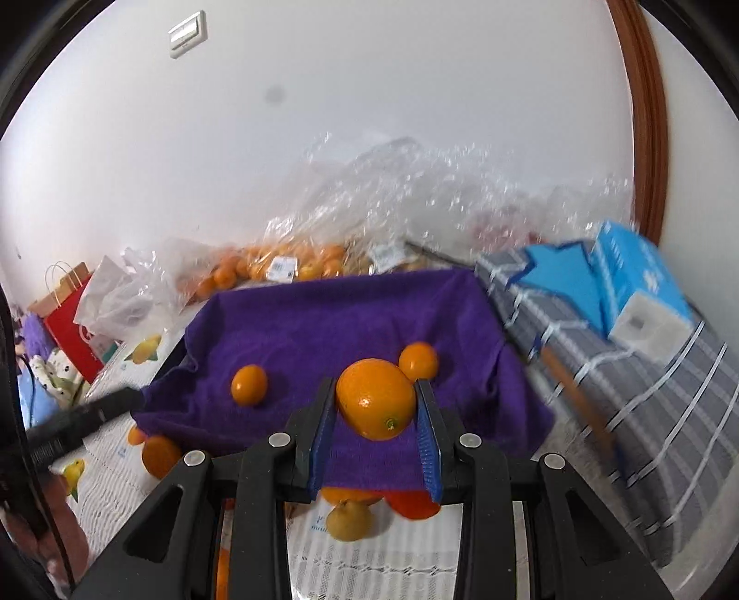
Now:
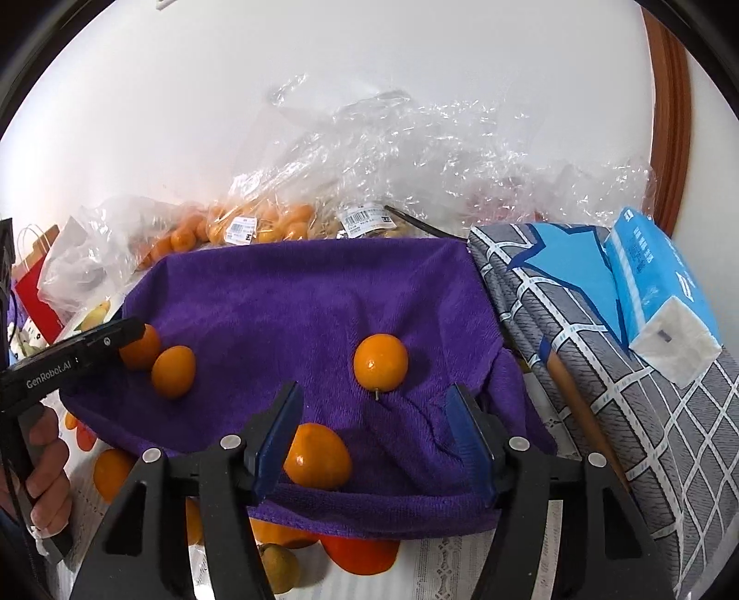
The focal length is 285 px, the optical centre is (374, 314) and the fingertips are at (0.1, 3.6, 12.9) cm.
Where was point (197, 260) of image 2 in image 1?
[249, 297]
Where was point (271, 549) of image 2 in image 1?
[350, 503]
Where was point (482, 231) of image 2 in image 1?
[486, 258]
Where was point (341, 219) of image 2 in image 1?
[371, 257]
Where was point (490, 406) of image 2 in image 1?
[498, 392]
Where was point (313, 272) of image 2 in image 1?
[354, 302]
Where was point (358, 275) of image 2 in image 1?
[391, 302]
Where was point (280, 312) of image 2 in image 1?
[331, 334]
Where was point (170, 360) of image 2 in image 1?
[245, 376]
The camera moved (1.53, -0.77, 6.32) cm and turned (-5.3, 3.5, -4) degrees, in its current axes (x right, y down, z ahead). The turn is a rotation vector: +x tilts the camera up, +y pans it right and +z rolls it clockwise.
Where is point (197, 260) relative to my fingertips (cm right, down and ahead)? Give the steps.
Same point in image 1: (249, 297)
Lens distortion: too large to triangulate
Depth by eye ≈ 26.1 cm
Right of the camera ≈ -19.1 cm
Down from the camera ≈ -5.9 cm
Offset = (right, down, depth) - fingertips = (-19.1, -5.9, 26.1) - (0.1, 3.6, 12.9) = (-19.2, -9.5, 13.2) cm
Would closing now pinch that exact spot? no
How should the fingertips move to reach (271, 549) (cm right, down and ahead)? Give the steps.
Same point in image 1: (350, 503)
Lens distortion: too large to triangulate
Depth by eye ≈ 8.9 cm
Right of the camera ≈ -4.7 cm
Down from the camera ≈ 10.6 cm
Offset = (right, down, depth) - fingertips = (-4.7, 10.6, 8.9) - (0.1, 3.6, 12.9) = (-4.8, 7.0, -4.0) cm
Would closing now pinch that exact spot? no
